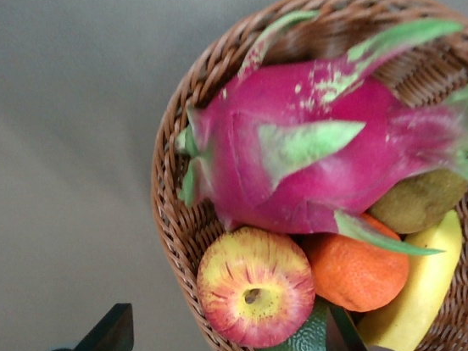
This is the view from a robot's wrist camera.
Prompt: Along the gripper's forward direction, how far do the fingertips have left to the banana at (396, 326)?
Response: Approximately 7.5 cm

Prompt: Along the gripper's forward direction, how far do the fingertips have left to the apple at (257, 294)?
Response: Approximately 2.9 cm

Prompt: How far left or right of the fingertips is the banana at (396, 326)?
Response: Right 11.8 cm

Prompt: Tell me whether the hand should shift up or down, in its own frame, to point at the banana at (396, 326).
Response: Down

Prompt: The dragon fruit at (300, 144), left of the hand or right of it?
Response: Right

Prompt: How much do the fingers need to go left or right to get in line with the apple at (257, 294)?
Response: Right 1.4 cm

